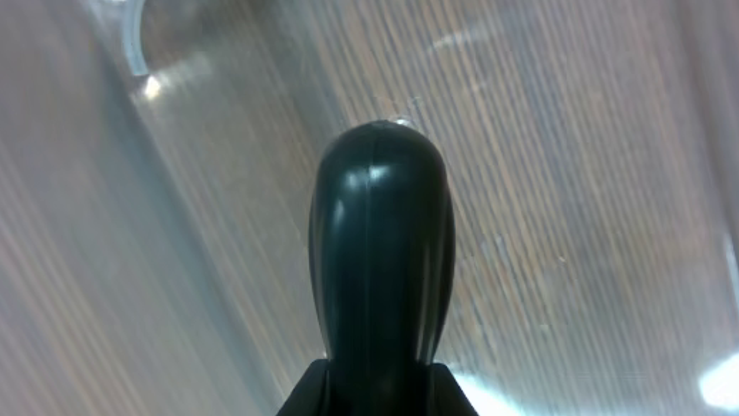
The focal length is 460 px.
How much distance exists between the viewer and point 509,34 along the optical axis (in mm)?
129

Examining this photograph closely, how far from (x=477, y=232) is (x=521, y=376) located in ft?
0.178

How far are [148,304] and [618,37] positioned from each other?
0.586 feet

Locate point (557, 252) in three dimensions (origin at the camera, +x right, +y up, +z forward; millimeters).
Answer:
(59, -14, 143)

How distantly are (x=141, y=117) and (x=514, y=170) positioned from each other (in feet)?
0.398

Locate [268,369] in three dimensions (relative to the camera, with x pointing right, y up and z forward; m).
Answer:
(-0.038, -0.061, 0.172)

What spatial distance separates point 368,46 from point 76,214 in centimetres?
12.1

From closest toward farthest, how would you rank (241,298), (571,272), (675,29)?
(675,29) → (571,272) → (241,298)

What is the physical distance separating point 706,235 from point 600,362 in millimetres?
52

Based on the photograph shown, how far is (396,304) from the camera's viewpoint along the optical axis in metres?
0.068

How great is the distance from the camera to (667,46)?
12.3cm

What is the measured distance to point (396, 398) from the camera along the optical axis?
0.073m

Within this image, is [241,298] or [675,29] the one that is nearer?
[675,29]

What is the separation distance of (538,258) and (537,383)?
4.6cm

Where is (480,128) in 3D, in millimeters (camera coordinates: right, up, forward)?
(33, 23, 137)

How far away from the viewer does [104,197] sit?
164 millimetres

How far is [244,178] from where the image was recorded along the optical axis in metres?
0.154

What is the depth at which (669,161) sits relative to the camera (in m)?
0.130

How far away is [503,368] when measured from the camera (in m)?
0.157

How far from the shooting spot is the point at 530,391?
157 mm

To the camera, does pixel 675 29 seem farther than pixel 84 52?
No

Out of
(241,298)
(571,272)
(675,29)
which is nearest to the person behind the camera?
(675,29)
